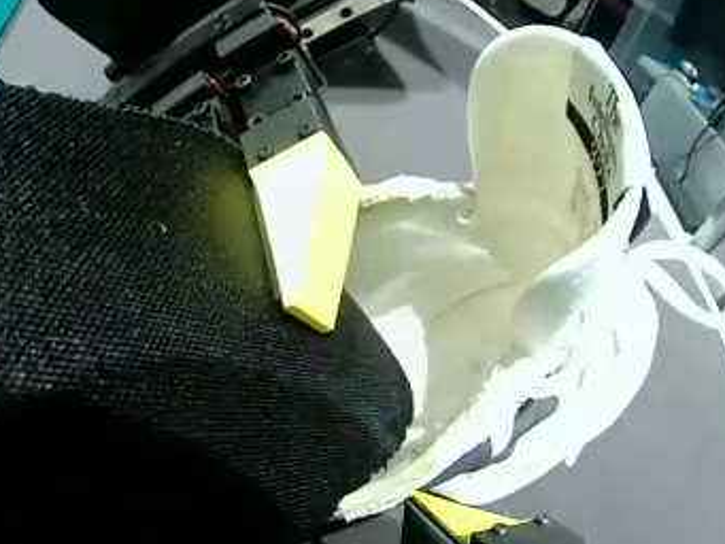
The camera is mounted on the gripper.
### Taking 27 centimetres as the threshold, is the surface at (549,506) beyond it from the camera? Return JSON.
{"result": false}

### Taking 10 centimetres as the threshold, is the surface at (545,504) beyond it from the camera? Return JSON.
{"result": true}

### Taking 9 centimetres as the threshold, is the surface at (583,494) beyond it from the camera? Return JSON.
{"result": true}

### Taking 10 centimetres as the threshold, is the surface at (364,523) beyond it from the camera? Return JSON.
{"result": true}

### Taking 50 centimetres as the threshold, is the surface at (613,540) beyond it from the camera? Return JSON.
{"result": false}

